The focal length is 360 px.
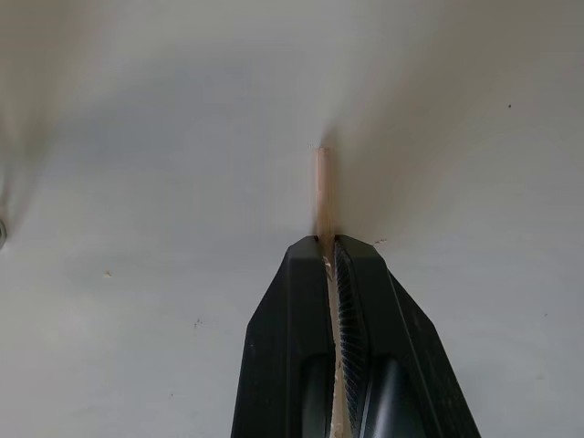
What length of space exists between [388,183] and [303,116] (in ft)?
0.095

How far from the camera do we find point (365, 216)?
99 mm

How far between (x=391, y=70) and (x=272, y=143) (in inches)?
1.42

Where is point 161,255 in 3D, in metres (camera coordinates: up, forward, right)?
(-0.010, 0.106, -0.038)

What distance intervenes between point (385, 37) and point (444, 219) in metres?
0.050

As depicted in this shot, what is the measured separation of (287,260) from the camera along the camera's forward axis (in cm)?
8.1

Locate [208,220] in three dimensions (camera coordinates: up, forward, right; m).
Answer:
(0.000, 0.103, -0.023)

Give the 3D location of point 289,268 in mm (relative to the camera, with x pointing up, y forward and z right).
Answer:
(-10, 76, 0)

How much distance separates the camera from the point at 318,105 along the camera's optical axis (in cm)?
9.6

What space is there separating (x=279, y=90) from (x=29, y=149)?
0.077 meters

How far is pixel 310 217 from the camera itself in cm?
10.0

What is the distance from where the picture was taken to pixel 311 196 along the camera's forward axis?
0.326 feet

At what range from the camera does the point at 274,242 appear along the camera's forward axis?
0.102 metres

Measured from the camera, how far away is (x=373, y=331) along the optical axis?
6.4cm

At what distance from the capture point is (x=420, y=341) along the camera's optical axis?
0.208 feet

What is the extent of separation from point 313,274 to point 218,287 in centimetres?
4.1

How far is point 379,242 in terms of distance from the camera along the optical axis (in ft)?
0.328

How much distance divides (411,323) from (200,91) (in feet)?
0.258
